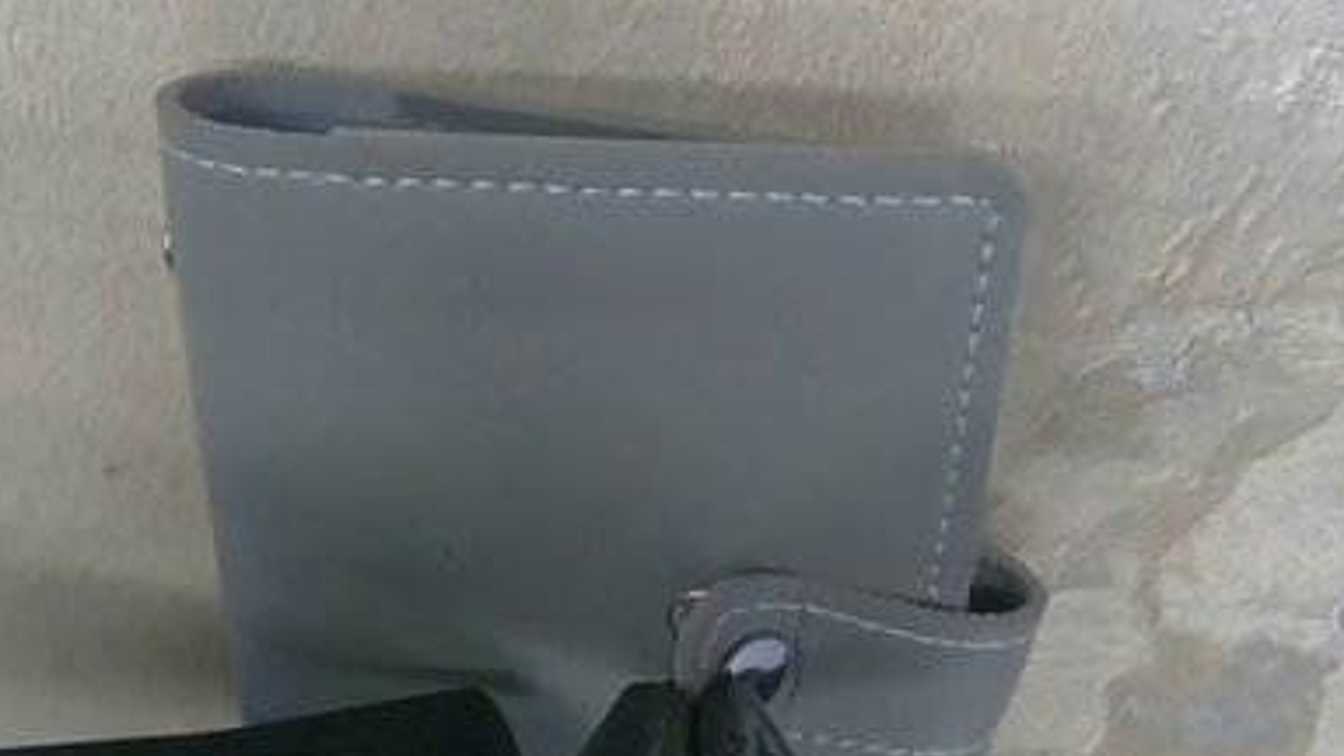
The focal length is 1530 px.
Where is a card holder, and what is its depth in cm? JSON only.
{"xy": [593, 348], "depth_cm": 13.8}
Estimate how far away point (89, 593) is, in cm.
17.7
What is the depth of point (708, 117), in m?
0.140
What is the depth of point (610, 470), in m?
0.145
